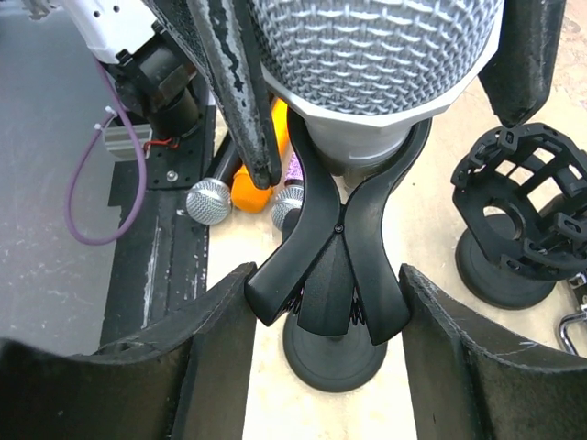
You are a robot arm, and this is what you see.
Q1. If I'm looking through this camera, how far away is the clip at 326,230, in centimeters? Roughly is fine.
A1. 12 centimeters

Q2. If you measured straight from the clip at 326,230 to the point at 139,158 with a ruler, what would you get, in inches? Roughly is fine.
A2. 15 inches

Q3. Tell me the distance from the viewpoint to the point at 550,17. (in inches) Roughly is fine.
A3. 3 inches

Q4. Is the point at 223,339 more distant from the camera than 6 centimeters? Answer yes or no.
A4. Yes

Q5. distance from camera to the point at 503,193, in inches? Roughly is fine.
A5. 11 inches

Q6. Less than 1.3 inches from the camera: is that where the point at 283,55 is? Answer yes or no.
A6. No

